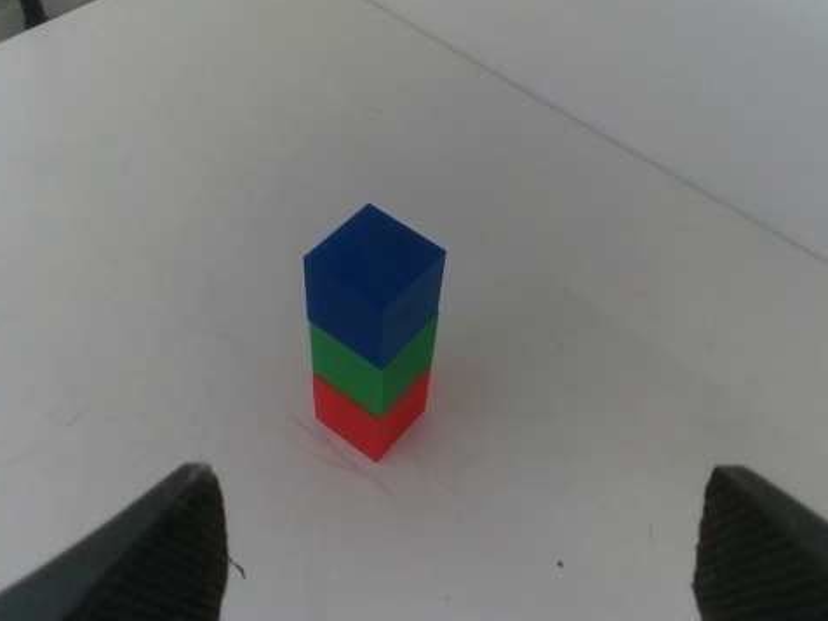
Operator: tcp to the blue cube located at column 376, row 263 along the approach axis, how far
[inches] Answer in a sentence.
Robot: Along the gripper's pointing direction, the blue cube located at column 376, row 263 lies ahead of the fingertips by 9.9in.
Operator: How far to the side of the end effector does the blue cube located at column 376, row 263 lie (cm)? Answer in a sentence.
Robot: The left/right displacement of the blue cube located at column 376, row 263 relative to the tool tip is 2.9cm to the left.
